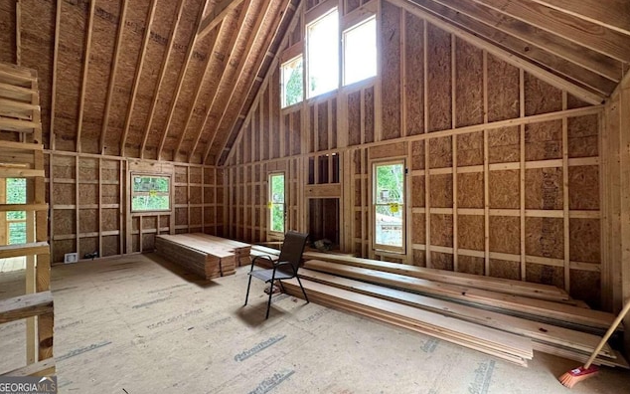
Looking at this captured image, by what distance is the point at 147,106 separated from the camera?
6.24m

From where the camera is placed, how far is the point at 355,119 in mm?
5098

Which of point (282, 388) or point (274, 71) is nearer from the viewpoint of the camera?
point (282, 388)

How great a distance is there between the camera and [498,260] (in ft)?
11.9

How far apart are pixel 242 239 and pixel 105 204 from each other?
11.6 ft

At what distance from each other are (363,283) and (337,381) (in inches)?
77.2

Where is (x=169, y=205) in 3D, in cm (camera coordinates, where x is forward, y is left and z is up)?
(747, 422, -24)

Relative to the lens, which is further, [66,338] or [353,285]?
[353,285]

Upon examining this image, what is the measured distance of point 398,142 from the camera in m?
4.50

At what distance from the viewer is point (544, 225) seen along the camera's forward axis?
11.0 feet

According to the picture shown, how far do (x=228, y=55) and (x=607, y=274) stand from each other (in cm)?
736

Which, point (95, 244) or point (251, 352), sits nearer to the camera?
point (251, 352)

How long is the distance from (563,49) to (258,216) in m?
6.58

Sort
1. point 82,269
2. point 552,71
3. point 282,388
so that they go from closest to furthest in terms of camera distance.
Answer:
point 282,388 → point 552,71 → point 82,269

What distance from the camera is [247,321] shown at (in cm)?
314

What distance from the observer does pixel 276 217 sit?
22.3ft

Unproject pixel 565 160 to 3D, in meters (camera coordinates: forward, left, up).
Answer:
(3.20, -3.13, 0.45)

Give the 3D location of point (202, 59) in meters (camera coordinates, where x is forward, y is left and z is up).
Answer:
(5.86, 2.56, 3.13)

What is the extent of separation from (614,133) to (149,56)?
7.54m

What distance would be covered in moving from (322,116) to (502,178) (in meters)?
3.55

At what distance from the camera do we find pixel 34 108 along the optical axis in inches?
98.9

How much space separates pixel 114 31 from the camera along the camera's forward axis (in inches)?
193

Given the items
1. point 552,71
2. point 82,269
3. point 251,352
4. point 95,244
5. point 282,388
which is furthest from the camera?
point 95,244
